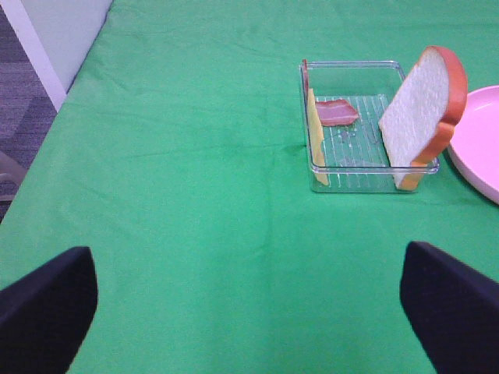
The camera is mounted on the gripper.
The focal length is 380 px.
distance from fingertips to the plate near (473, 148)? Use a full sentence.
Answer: The gap from the gripper tips to the plate near (473, 148) is around 446 mm.
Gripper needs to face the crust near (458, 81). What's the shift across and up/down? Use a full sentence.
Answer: Centering the claw on the crust near (458, 81) means moving it 197 mm to the right and 22 mm up.
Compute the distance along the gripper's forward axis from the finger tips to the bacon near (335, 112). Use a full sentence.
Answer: Counting only the direction the gripper points, the bacon near (335, 112) is ahead of the jaw tips by 408 mm.
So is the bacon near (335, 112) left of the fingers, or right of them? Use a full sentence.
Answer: For alignment with the bacon near (335, 112), the direction of travel is right.
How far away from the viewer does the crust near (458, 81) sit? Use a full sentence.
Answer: Along the camera's viewing axis, the crust near (458, 81) is 358 mm out.
